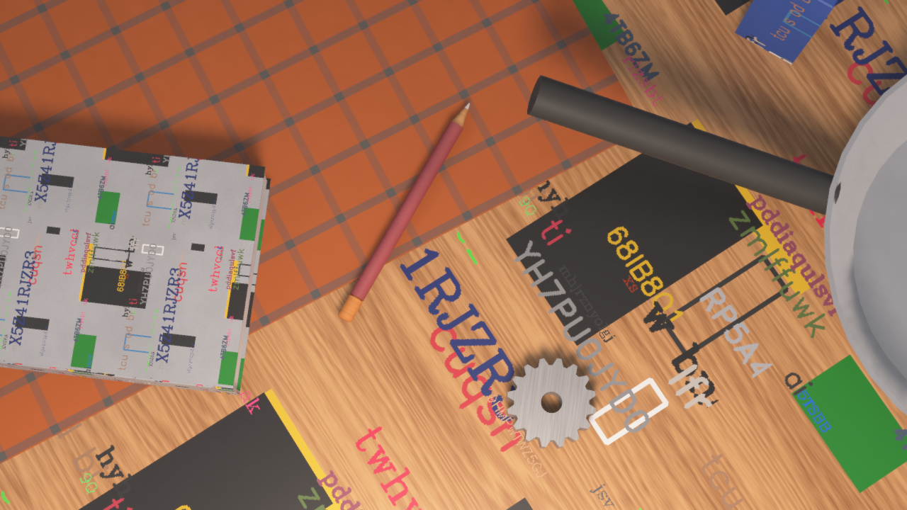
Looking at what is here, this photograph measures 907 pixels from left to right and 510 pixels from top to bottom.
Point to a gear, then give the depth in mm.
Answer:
(560, 389), 785 mm

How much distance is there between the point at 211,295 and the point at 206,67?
0.140 meters

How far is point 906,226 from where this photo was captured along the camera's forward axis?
0.816m

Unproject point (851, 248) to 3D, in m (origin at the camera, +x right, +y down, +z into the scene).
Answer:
(0.221, -0.004, 0.810)

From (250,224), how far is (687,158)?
237mm

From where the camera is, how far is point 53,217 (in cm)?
78.8

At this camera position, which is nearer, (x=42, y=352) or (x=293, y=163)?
(x=42, y=352)

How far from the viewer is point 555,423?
782mm

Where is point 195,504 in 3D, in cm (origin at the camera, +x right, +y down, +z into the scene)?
(-14.0, 13.5, 78.7)

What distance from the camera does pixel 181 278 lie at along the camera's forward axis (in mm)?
782

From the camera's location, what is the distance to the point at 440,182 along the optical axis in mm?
822

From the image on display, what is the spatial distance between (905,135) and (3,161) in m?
0.502

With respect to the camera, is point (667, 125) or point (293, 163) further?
point (293, 163)

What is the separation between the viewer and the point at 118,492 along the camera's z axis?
2.584 ft

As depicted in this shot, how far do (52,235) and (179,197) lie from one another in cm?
7.1

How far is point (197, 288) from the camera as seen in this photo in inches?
30.76

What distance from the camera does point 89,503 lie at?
78.6 centimetres
